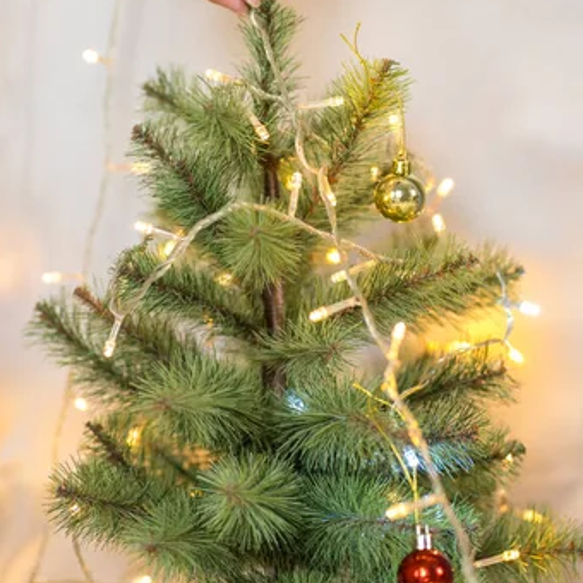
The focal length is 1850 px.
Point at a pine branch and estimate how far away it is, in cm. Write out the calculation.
Pixel: (184, 294)
Edge pixels: (115, 268), (259, 321)
Span in pixels = √((259 - 115)² + (321 - 268)²) = 153 px
Physical span ≈ 10.7 cm
Distance from the camera = focal length × physical span / span in pixels = 1850 × 10.7 / 153 = 129.4 cm
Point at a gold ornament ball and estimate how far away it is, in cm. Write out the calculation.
Pixel: (400, 194)
Edge pixels: (400, 160), (400, 220)
Span in pixels = 220 - 160 = 60 px
Physical span ≈ 4.2 cm
Distance from the camera = focal length × physical span / span in pixels = 1850 × 4.2 / 60 = 129.5 cm
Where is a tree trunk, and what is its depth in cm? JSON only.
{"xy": [278, 383], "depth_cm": 129.7}
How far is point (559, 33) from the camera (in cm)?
149.3
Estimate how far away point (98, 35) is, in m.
1.568
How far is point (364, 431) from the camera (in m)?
1.204
